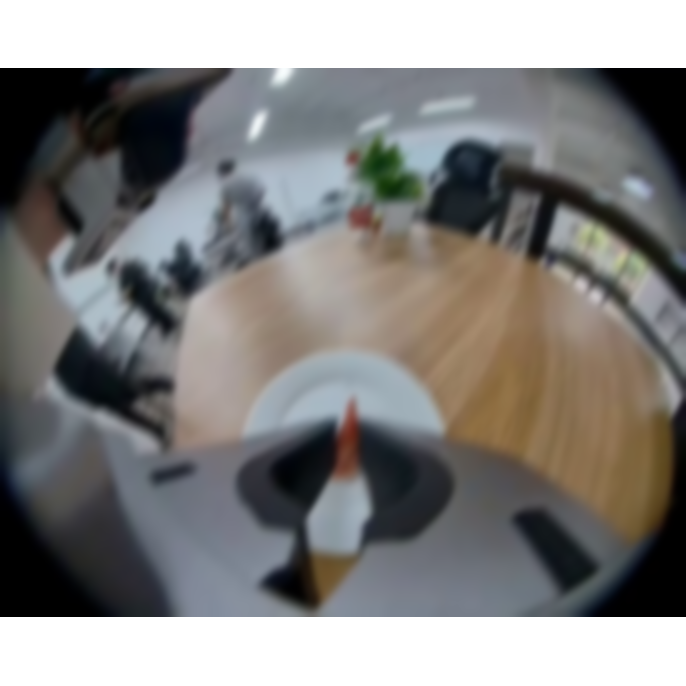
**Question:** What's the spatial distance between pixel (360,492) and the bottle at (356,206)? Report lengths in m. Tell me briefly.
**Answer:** Straight-line distance, pixel (360,492) to the bottle at (356,206): 0.569 m.

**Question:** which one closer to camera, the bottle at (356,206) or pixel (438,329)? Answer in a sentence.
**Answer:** Of the bottle at (356,206) and pixel (438,329), the shallower in depth is pixel (438,329).

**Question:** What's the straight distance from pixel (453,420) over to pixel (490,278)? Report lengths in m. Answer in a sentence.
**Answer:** distance from pixel (453,420) to pixel (490,278) is roughly 0.296 m

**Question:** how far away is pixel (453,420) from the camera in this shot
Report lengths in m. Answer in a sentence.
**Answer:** Along the camera's viewing axis, pixel (453,420) is 0.124 m out.

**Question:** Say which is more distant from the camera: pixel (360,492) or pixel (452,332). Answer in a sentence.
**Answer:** Of pixel (360,492) and pixel (452,332), the more remote from the camera is pixel (452,332).

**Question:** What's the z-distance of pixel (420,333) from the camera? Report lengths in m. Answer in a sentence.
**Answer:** From the viewpoint of this photo, pixel (420,333) is 0.193 m away.

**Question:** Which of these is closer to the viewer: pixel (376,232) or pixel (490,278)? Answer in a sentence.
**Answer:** Comparing pixel (376,232) with pixel (490,278), the nearer to the camera is pixel (490,278).

